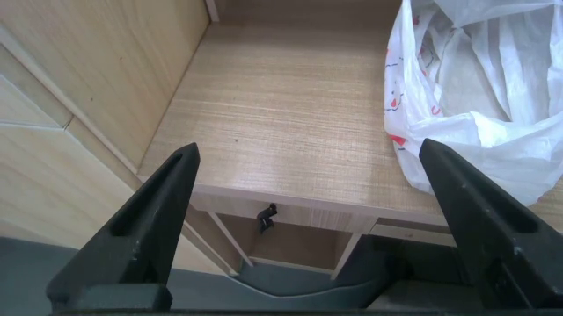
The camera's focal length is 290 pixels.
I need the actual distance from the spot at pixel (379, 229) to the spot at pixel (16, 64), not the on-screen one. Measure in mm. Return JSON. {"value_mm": 433}
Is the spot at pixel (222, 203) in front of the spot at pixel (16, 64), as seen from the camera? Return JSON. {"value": false}
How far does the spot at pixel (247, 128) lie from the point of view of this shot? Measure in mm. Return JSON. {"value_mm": 376}
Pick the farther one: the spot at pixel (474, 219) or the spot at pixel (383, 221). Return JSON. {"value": "spot at pixel (383, 221)"}
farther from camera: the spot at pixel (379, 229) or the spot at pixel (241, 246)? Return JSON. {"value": "spot at pixel (241, 246)"}
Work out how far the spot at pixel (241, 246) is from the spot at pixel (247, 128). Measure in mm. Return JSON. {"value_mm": 434}
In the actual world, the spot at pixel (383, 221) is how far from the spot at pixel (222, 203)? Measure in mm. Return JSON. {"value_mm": 226}
